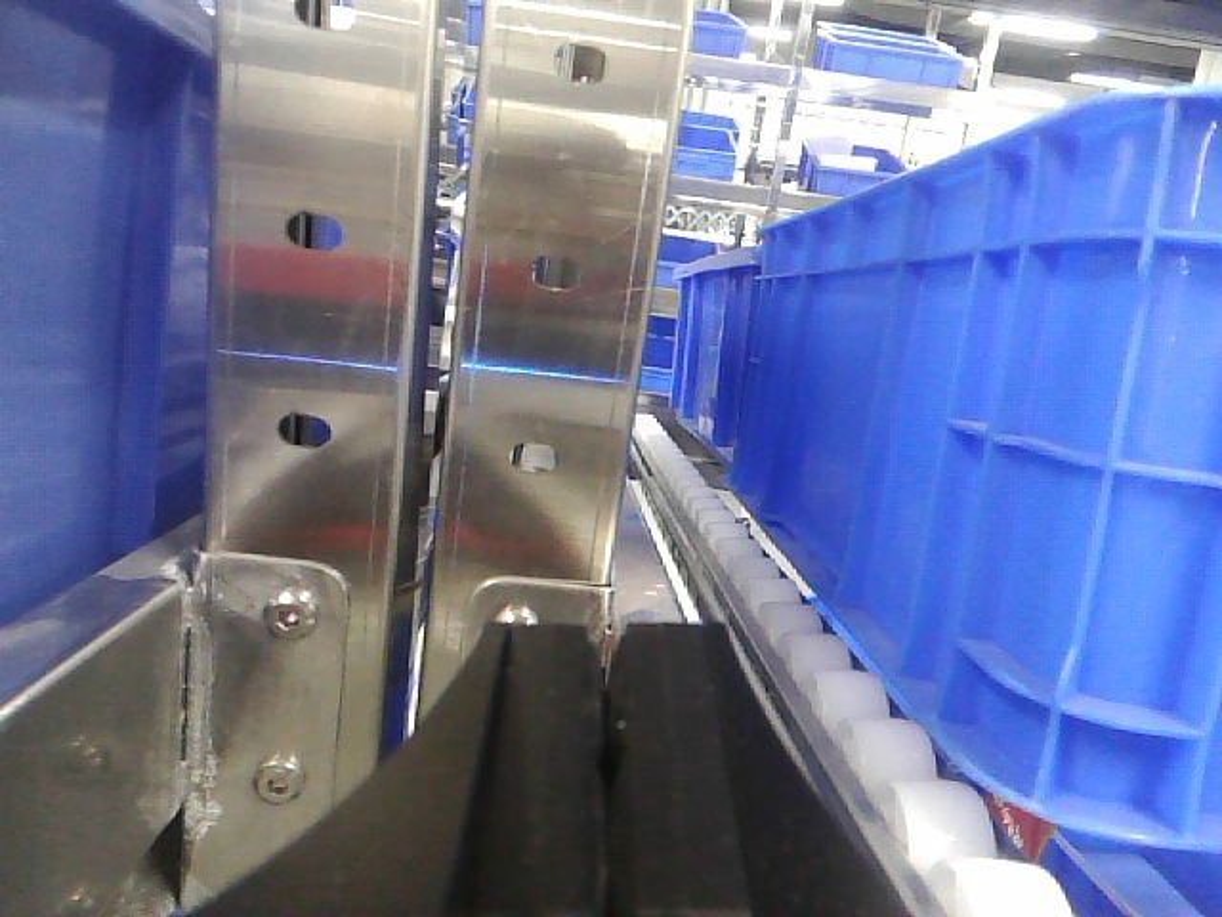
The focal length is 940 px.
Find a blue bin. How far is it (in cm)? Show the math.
Position in the image: (978, 449)
Edges: (976, 148), (976, 780)
Size in pixels = 780 − 148 = 632 px
Physical size ≈ 15.6 cm
Depth = focal length × physical size / size in pixels = 940 × 15.6 / 632 = 23.2 cm
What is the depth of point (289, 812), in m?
0.250
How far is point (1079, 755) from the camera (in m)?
0.209
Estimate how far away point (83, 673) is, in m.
0.208
